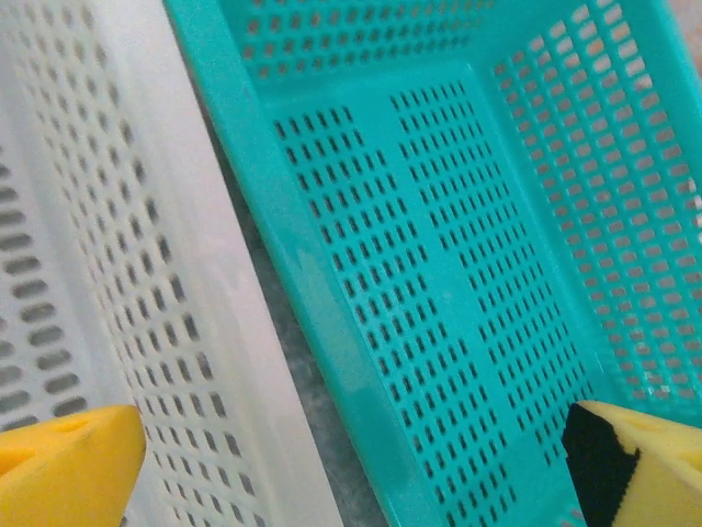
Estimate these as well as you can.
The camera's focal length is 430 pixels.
measured depth of the spot at (437, 370)	9.6 inches
the spot at (434, 197) z-depth	10.6 inches
distance camera to the spot at (691, 355)	10.4 inches
depth reading for the spot at (671, 395)	10.9 inches
the spot at (457, 447) observed depth	9.5 inches
the spot at (412, 38) depth estimate	9.8 inches
the spot at (466, 407) camera range	9.8 inches
Distance (the spot at (457, 447), the spot at (466, 407))	0.9 inches
